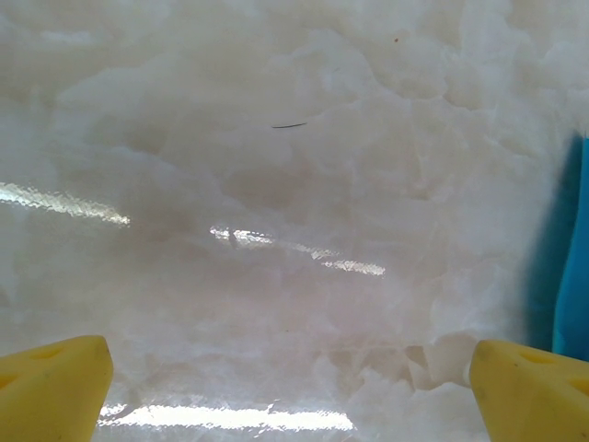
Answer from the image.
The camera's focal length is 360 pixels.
Along the approach axis, how far is the paper plane at [575, 267] ahead of the jaws?
Options: 17.7 cm | 8.1 cm
-> 8.1 cm
What is the separation between the fingertips and the thin dark hair at [288, 126]?
Options: 8.1 cm | 4.8 cm | 2.8 cm
-> 8.1 cm
Is the paper plane at [575, 267] right of the gripper or left of it?
Options: left | right
-> right
